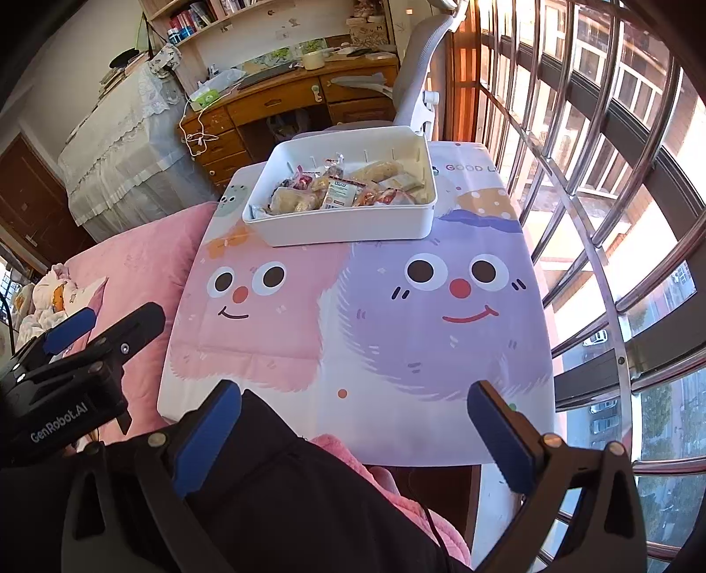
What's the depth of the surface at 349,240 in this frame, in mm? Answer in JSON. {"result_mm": 441}
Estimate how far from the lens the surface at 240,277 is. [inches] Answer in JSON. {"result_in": 18.3}
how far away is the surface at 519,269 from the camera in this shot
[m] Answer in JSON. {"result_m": 0.367}
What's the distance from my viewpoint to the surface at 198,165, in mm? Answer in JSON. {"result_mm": 1310}
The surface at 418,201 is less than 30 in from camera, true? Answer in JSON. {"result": true}
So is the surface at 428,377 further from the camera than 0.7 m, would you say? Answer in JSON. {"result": false}
